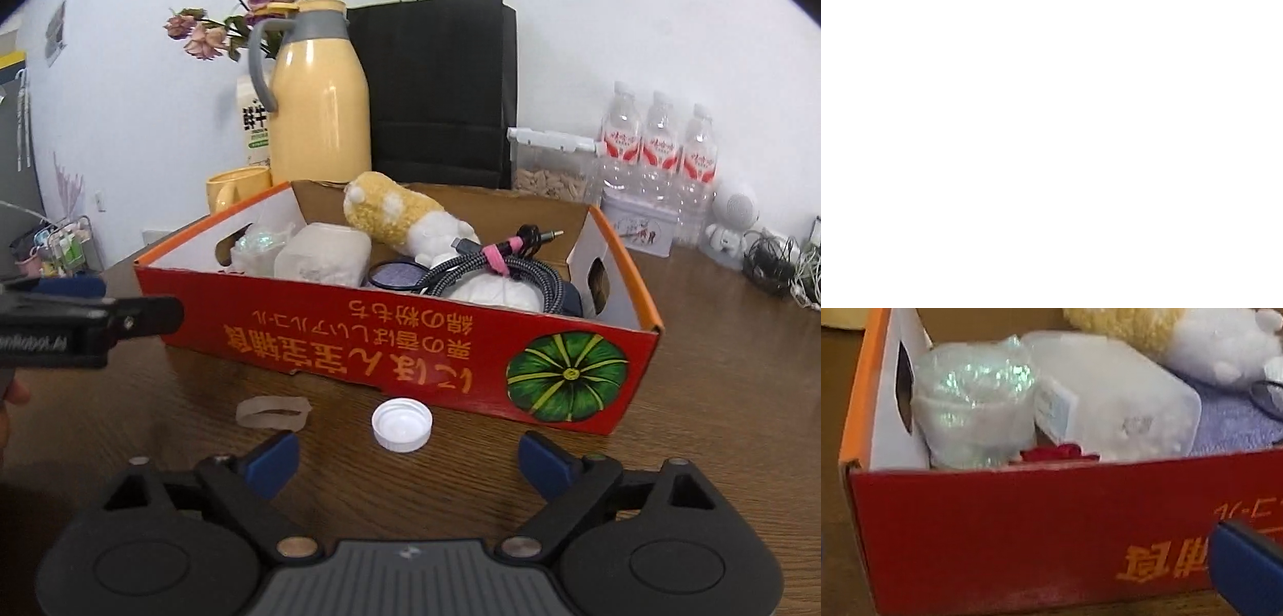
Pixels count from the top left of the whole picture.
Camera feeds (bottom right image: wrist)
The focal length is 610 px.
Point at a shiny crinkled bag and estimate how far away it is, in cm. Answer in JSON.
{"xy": [975, 402], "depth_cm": 26.1}
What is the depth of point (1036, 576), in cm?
19.8
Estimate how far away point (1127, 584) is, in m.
0.21
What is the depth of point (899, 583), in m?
0.19
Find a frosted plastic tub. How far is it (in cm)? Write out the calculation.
Pixel: (1116, 402)
Edge pixels: (1036, 379), (1197, 428)
Size in pixels = sqrt((1197 - 1036)^2 + (428 - 379)^2) = 168 px
True size: about 7.7 cm
Distance from the camera = focal length * true size / size in pixels = 610 * 7.7 / 168 = 28.0 cm
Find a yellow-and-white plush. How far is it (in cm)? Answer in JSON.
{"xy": [1150, 309], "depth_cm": 31.9}
